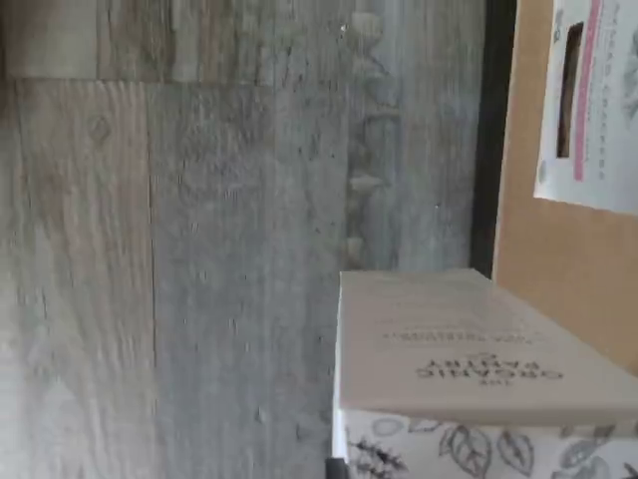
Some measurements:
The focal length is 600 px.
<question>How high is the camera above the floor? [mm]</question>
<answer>443 millimetres.</answer>
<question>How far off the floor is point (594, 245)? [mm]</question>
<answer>73 millimetres.</answer>
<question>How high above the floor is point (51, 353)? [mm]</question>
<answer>0 millimetres.</answer>
